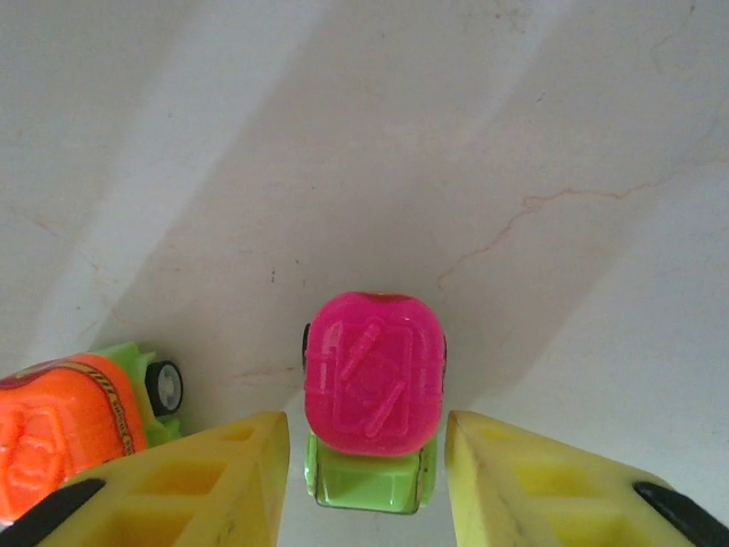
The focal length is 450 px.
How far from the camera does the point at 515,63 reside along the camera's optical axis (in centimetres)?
10.3

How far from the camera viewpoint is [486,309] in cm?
10.9

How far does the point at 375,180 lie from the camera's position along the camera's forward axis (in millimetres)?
107

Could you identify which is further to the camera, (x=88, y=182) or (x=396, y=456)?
(x=88, y=182)

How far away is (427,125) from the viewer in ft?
0.344

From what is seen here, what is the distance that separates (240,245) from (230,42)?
4.8cm

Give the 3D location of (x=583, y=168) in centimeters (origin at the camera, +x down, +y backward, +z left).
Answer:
(-2.5, -10.5, -5.2)

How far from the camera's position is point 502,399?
111 mm

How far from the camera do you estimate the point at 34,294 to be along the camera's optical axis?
11.2 cm

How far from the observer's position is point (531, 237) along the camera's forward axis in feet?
0.350

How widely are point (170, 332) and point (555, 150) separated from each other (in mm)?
103

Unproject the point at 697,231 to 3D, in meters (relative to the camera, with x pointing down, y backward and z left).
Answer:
(-0.010, -0.105, -0.080)

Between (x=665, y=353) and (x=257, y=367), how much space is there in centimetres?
10.0

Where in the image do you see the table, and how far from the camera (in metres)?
(513, 137), 0.104 metres

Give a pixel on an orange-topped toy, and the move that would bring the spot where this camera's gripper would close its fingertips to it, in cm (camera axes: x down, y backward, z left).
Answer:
[57,427], offset (-0.6, 1.6, 5.5)

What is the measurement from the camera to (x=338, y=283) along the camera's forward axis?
0.358 feet

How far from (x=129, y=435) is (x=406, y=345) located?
58 mm

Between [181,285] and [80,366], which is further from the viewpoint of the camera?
[181,285]
